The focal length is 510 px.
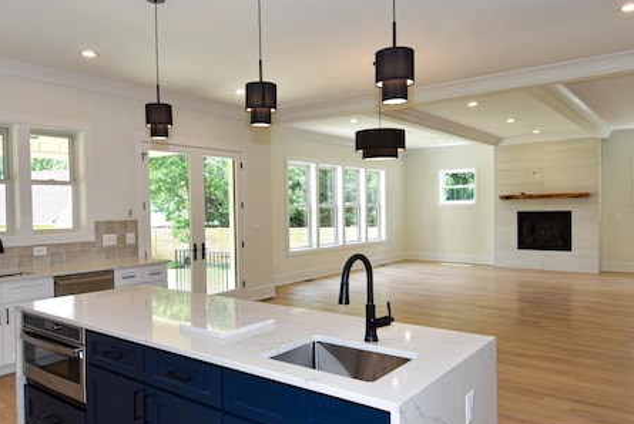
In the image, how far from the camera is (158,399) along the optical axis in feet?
7.12

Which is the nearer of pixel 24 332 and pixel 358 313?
pixel 24 332

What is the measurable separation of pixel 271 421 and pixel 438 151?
11.9 metres

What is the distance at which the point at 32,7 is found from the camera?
3.58 metres

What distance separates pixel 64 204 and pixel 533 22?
4680 mm

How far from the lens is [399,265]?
12.4m

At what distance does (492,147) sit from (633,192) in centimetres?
287

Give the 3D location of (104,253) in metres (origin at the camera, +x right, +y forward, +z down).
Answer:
(-2.35, 5.50, 0.46)

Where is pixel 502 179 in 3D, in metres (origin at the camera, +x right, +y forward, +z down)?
(4.04, 11.81, -0.68)

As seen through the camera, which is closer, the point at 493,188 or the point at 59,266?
the point at 59,266

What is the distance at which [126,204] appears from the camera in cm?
576

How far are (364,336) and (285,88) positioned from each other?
4.64 m

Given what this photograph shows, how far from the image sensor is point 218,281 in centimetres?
700

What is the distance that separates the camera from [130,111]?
584cm

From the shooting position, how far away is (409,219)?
13.6 metres

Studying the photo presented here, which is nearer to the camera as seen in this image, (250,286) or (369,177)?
(250,286)

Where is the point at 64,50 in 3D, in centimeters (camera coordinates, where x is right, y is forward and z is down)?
(-225, 451, -144)

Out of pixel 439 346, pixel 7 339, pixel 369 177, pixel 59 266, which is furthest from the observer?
pixel 369 177

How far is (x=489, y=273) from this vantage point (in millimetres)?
10794

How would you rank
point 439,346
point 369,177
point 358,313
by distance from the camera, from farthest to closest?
point 369,177
point 358,313
point 439,346

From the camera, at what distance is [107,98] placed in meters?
5.59

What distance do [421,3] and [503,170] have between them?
340 inches

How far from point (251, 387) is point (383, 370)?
553mm
